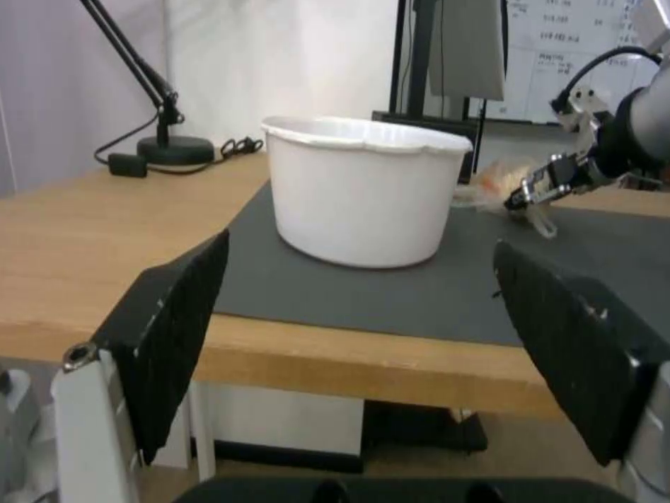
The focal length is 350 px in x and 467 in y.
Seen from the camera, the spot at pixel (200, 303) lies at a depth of 110 millimeters.
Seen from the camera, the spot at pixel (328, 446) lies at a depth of 1097 millimeters.
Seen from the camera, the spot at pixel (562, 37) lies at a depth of 2513 millimeters.
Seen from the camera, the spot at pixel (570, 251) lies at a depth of 435 millimeters.
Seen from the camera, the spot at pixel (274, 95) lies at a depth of 825 millimeters.
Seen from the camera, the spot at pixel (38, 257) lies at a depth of 323 millimeters.
